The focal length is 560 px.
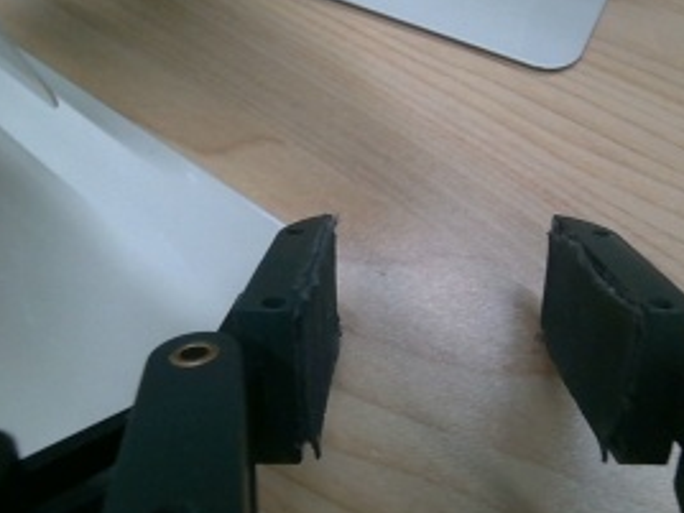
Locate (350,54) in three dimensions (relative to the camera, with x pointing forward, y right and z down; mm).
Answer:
(144, 3, -53)

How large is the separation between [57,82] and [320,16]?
70mm

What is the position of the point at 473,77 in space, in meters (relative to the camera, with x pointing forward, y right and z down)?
(0.138, 0.034, -0.046)

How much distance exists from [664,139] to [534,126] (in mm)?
31

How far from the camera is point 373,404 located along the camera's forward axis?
0.104m

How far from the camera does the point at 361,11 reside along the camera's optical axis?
0.151 m

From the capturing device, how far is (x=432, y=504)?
96 millimetres

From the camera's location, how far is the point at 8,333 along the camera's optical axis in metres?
0.118

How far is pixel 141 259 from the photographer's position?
0.402ft

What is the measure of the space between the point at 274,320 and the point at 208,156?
0.074 m

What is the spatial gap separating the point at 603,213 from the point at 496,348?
0.041 meters

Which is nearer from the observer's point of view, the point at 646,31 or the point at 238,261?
the point at 238,261

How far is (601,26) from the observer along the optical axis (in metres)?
0.142

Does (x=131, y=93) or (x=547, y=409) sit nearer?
(x=547, y=409)

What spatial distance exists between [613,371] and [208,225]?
0.087 metres

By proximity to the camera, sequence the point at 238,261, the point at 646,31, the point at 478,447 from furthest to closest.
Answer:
the point at 646,31, the point at 238,261, the point at 478,447

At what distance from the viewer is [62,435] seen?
10.6 cm

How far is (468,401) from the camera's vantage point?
103 millimetres

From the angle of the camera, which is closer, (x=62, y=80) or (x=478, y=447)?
(x=478, y=447)

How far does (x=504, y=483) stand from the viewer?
0.316 ft

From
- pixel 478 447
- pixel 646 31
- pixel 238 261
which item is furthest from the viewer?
pixel 646 31

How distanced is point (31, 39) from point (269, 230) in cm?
9.3

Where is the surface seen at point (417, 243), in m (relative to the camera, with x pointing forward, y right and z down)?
(0.118, 0.016, -0.003)
